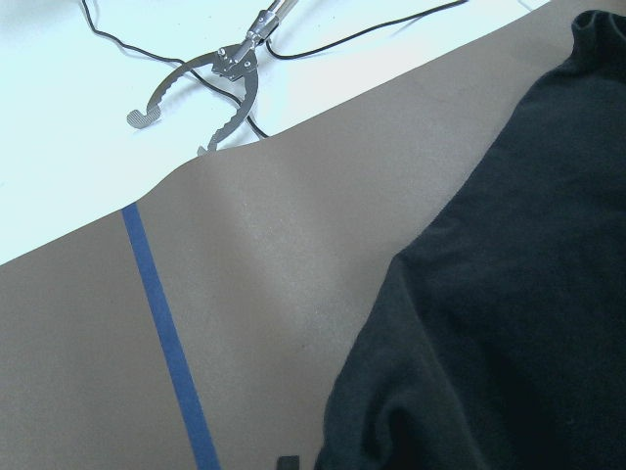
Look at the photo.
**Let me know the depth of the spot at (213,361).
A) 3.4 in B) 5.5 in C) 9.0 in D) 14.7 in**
C)

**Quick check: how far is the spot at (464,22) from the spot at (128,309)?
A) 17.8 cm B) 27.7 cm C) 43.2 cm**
C)

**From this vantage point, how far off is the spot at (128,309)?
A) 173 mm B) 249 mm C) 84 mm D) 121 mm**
B)

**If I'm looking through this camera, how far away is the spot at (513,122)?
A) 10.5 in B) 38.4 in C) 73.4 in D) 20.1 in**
A)

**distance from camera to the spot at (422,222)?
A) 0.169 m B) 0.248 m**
B)

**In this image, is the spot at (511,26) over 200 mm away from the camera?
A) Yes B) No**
A)

